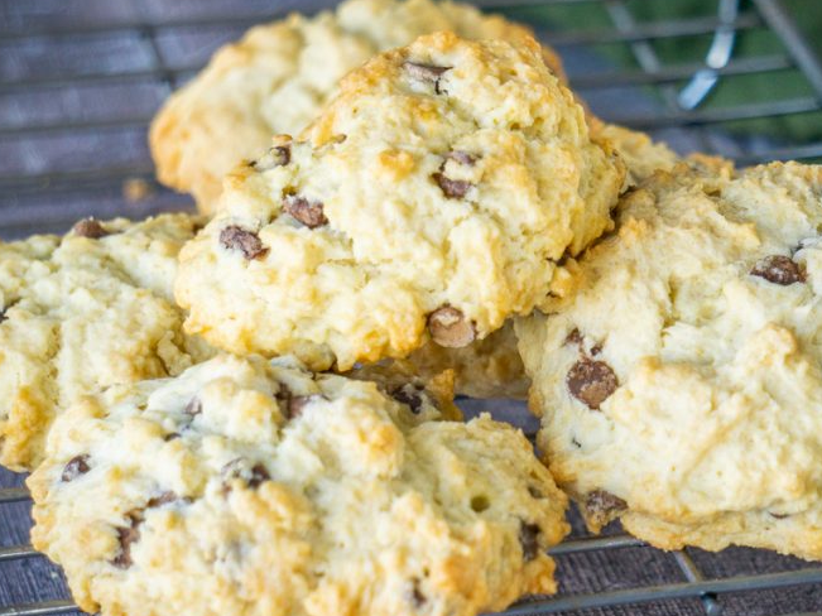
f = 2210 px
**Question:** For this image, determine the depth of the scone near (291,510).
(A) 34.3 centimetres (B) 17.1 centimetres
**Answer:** (A)

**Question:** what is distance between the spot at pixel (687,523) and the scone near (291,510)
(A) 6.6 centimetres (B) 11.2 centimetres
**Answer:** (A)

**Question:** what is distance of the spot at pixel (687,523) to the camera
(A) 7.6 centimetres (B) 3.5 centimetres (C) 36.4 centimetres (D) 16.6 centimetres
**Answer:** (C)

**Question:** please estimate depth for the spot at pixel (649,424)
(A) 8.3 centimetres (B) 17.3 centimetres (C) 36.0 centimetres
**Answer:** (C)

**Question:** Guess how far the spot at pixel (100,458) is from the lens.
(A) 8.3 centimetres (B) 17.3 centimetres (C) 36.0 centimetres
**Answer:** (C)

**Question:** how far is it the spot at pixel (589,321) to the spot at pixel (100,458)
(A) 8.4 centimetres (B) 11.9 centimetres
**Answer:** (A)

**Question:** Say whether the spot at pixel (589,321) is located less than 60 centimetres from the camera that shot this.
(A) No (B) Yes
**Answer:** (B)

